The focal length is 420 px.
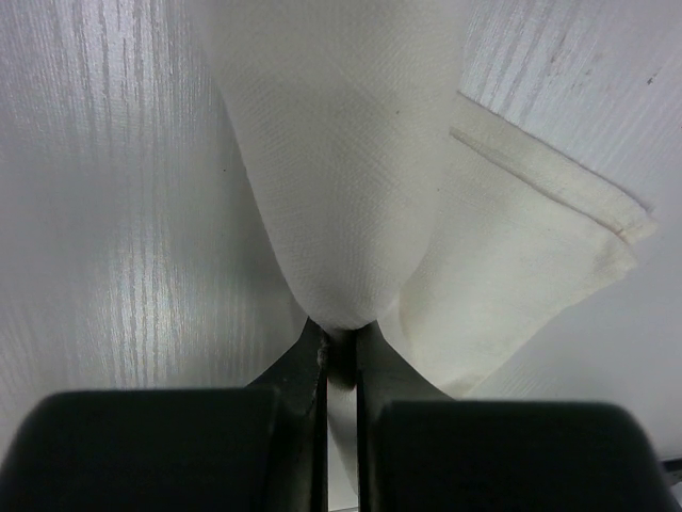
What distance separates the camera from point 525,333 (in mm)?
216

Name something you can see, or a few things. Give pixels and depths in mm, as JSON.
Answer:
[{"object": "napkin", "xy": [341, 160], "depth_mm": 117}]

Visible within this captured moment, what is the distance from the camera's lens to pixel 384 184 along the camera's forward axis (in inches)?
4.90

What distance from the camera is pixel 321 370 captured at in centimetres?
8.9

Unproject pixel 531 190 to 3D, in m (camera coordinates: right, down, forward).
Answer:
(0.066, -0.024, 0.150)

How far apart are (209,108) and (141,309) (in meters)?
0.08

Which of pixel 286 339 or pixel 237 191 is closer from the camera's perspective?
pixel 237 191

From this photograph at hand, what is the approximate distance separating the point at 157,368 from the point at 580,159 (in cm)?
18.4

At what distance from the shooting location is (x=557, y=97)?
12.6 centimetres

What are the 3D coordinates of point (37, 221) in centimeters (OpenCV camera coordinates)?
(-8.9, -1.0, 11.9)

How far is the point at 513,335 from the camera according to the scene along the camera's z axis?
215 millimetres

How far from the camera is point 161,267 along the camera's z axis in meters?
0.14

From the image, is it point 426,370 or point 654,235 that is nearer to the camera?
point 654,235

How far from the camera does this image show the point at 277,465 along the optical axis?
0.04m

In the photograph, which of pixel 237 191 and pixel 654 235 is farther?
pixel 654 235

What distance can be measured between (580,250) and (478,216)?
5.9 cm

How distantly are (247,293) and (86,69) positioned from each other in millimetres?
86

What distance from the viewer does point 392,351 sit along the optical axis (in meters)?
0.10
